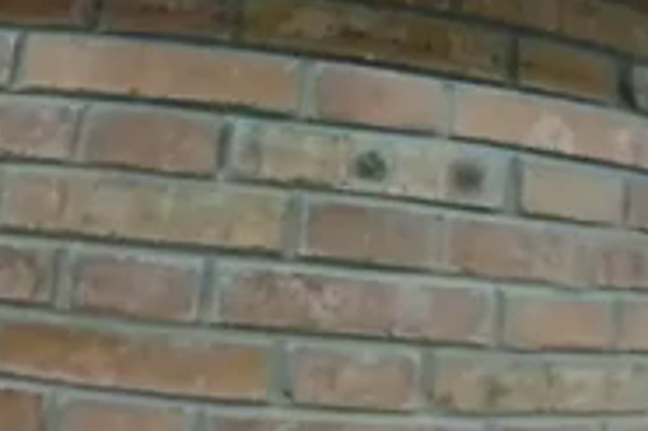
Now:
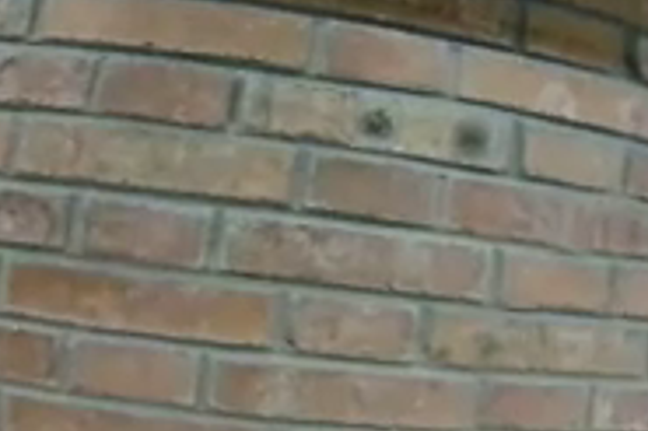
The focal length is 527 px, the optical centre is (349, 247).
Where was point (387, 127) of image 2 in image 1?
[380, 170]
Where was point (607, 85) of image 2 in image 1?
[603, 116]
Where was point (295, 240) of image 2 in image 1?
[290, 288]
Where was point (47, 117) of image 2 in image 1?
[30, 168]
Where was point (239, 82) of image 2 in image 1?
[228, 128]
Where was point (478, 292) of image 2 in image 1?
[481, 335]
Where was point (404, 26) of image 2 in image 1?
[394, 65]
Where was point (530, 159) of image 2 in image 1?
[528, 195]
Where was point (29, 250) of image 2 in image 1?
[15, 306]
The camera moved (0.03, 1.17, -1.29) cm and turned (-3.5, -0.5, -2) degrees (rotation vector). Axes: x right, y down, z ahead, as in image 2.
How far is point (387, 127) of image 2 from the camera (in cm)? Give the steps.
In image 1: (380, 170)
Lens distortion: small
Corrected for the turn = (380, 170) rotated by (3.5, 0.5, 2) degrees = (388, 138)
Parallax in y = 138 − 127 = 11 px
Pixels from centre = 138 − 247 = -109 px
Depth = (focal length × move down − pixels from centre × move ahead) / parallax = (527 × 1.17 − (-109) × (-1.29)) / 11 = (616.59 − 140.61) / 11 = 475.98 / 11 = 43.3 cm
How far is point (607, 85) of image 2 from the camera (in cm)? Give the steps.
In image 1: (603, 116)
Lens distortion: too large to triangulate
Estimated depth ≈ 45.4 cm
